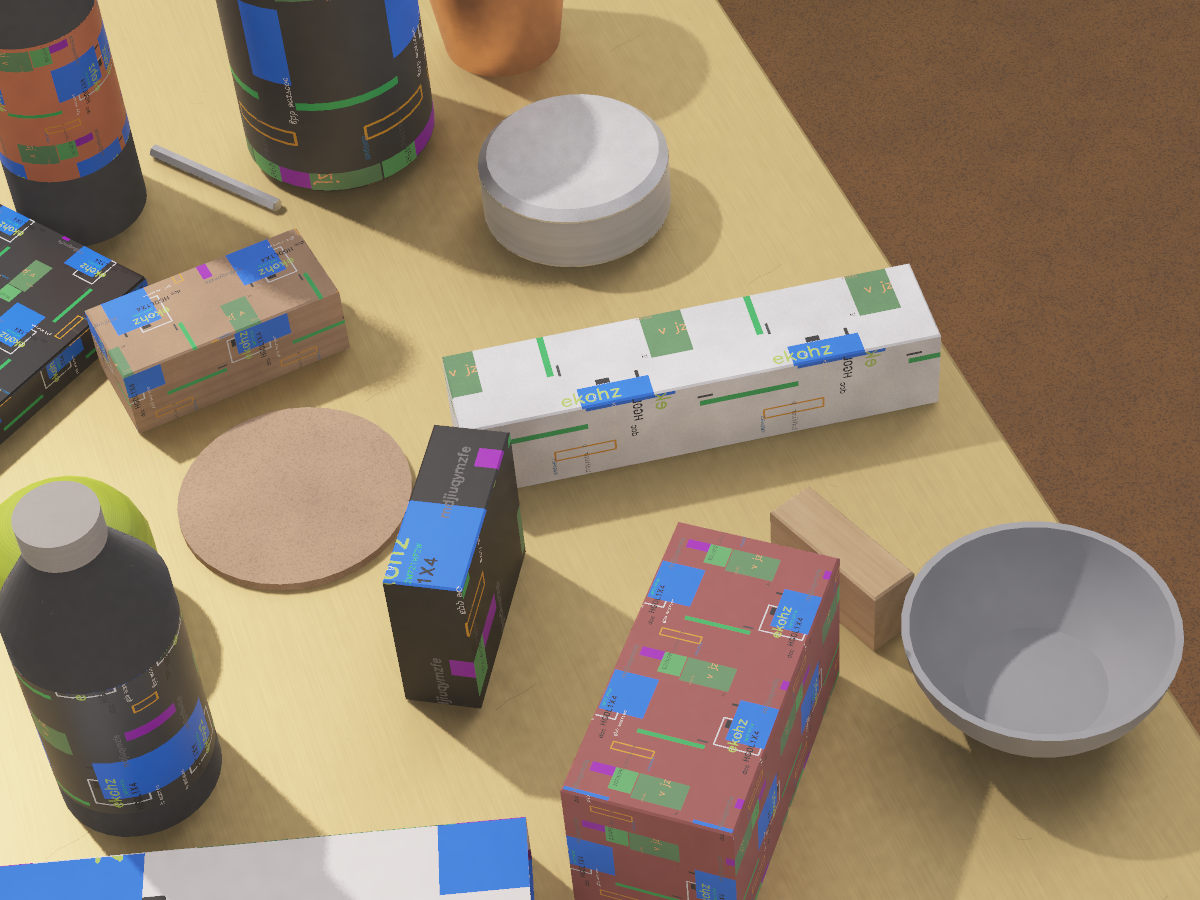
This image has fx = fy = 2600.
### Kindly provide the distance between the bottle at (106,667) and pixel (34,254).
about 31.9 centimeters

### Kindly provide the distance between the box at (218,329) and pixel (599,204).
about 17.4 centimeters

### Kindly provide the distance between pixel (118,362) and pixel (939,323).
about 135.4 centimeters

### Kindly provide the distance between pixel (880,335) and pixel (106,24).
about 46.1 centimeters

